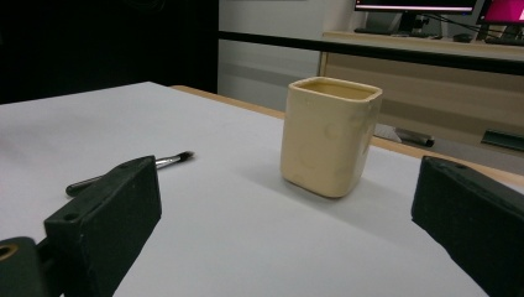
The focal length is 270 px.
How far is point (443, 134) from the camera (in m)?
1.25
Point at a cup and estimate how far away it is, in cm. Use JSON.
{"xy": [331, 105], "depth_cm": 23.8}
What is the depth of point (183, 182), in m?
0.29
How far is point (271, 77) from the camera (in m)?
1.68
